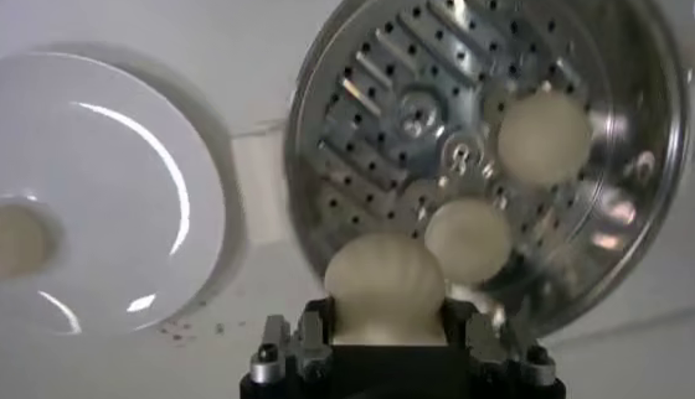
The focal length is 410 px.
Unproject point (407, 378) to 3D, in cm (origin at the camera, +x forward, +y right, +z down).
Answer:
(14.3, 2.2, 6.4)

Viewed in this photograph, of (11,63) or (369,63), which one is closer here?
(369,63)

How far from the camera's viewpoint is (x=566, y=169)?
0.320 meters

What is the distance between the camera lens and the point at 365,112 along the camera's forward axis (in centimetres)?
33.6

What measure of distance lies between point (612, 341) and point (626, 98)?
1.358 ft

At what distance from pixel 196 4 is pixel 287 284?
0.336 meters

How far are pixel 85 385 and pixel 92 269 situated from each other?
170 mm

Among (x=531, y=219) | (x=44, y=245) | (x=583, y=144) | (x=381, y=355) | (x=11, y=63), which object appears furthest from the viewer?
(x=44, y=245)

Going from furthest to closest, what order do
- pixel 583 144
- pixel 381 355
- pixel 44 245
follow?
pixel 44 245 → pixel 583 144 → pixel 381 355

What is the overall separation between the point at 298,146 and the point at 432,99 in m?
0.118

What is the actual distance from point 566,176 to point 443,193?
4.00 inches

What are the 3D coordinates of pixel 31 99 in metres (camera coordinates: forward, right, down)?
(0.443, -0.329, -0.104)

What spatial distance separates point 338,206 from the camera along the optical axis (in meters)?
0.355

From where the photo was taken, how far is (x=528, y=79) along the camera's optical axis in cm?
34.1

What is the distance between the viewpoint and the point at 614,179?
0.354 metres

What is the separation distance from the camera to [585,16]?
0.319m

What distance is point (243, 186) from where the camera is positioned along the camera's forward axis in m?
0.489

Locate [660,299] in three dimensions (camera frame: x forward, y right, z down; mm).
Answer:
(581, 475, 151)

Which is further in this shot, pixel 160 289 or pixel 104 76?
pixel 160 289

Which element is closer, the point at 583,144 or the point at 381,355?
the point at 381,355

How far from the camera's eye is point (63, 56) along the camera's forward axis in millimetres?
423

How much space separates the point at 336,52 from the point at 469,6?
0.369ft

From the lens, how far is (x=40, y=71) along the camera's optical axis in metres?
0.430
